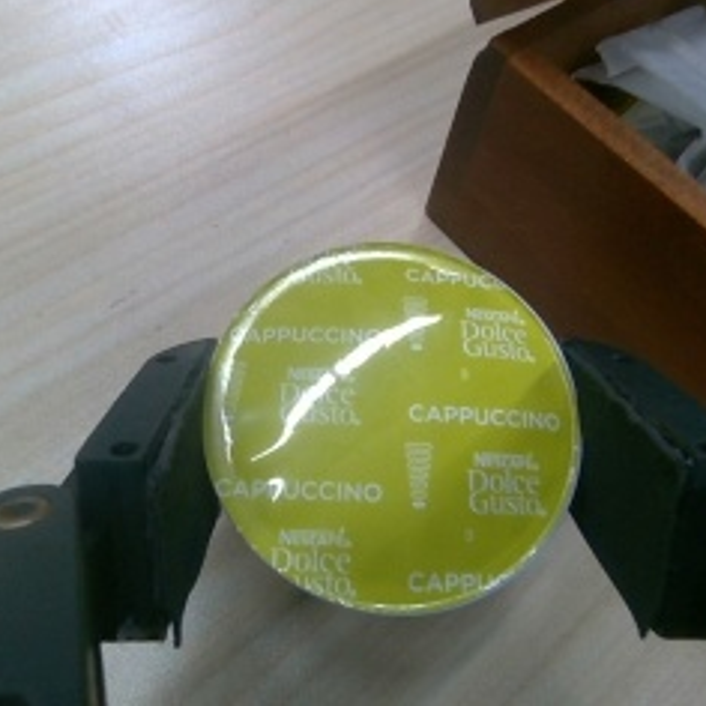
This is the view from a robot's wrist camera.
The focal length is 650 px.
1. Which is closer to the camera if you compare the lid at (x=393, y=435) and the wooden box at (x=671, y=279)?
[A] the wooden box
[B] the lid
B
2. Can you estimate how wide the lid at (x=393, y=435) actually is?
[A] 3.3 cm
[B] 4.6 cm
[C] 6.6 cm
B
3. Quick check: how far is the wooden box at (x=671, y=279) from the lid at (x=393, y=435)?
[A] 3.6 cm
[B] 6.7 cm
B
